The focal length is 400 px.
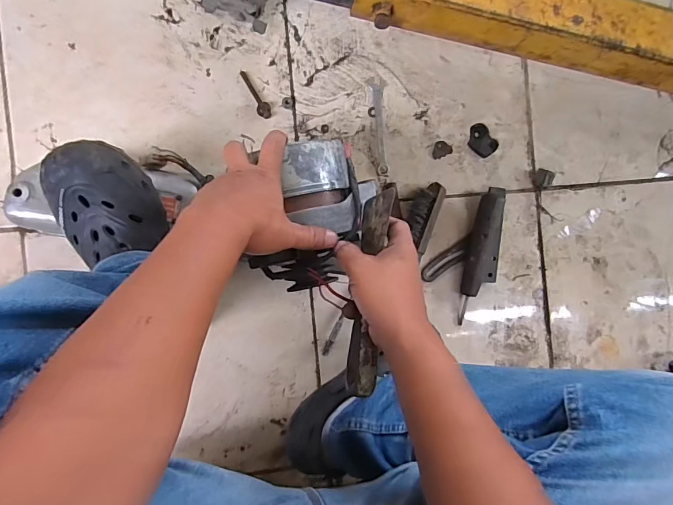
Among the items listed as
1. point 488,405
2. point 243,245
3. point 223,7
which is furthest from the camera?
point 223,7

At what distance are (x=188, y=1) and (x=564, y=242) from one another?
2.383 ft

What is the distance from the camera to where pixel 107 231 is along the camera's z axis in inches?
18.02

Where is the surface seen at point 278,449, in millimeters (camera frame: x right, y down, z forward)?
(-91, 310, 636)

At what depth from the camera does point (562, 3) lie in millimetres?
510

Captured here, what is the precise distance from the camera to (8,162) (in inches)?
22.93

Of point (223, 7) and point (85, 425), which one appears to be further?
point (223, 7)

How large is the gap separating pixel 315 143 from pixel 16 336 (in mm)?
300

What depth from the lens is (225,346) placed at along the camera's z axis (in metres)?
0.621

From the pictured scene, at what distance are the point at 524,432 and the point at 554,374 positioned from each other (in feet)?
0.300

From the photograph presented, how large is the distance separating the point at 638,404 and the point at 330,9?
2.116 feet

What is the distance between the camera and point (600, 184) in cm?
71.7

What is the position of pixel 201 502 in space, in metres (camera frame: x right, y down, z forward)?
(-0.097, 0.180, 0.291)

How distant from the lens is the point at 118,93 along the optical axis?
0.594m

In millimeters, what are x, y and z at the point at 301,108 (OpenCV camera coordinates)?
(-55, -226, 635)

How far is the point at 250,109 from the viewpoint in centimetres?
62.3

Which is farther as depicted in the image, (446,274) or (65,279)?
(446,274)

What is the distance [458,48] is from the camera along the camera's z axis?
67.2 cm

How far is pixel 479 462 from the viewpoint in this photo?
0.266m

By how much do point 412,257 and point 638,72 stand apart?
488 millimetres

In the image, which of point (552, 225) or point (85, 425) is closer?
point (85, 425)

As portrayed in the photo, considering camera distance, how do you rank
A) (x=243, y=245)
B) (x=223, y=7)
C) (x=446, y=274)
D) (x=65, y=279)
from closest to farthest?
1. (x=243, y=245)
2. (x=65, y=279)
3. (x=223, y=7)
4. (x=446, y=274)

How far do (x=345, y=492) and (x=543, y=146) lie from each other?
0.623 m
